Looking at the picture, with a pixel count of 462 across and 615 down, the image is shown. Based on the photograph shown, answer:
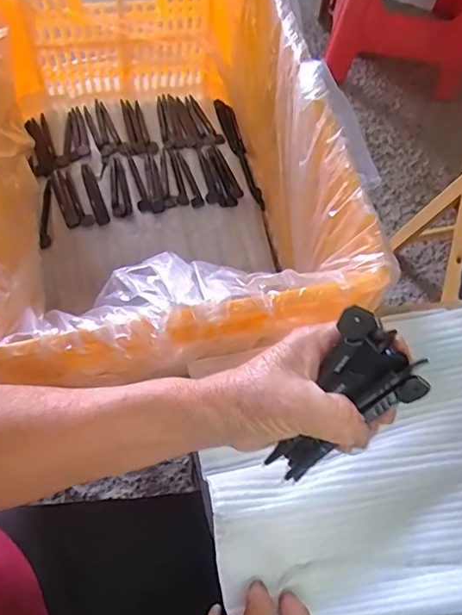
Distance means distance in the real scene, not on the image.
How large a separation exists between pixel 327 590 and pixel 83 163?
0.585 meters

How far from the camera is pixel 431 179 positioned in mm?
1235

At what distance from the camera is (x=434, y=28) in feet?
3.932

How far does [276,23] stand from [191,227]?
0.780 feet

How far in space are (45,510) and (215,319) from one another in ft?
0.722

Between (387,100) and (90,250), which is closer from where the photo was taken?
(90,250)

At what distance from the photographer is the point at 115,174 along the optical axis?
2.236 ft

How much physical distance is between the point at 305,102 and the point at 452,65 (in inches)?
36.69

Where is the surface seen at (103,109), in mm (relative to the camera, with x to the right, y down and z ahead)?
(-179, -273, 729)

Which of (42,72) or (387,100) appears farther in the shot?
(387,100)

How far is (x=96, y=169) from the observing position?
0.690m

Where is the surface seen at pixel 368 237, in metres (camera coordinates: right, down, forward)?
(0.115, -0.058, 0.441)

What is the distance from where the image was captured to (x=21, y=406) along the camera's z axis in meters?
0.286

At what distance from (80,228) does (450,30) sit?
3.328 feet

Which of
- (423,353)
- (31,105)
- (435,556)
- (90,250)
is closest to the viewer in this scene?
(435,556)

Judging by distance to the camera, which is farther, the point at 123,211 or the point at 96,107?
the point at 96,107

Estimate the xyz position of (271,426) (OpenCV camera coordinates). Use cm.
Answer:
(2.1, 6.4, 26.6)

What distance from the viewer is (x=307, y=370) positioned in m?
0.273

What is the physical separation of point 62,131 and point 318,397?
1.962 ft

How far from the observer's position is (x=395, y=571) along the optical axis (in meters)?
0.341

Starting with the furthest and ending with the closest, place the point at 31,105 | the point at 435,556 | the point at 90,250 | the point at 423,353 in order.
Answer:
the point at 31,105
the point at 90,250
the point at 423,353
the point at 435,556

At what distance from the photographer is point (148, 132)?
28.13 inches

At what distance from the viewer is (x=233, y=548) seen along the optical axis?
322 millimetres
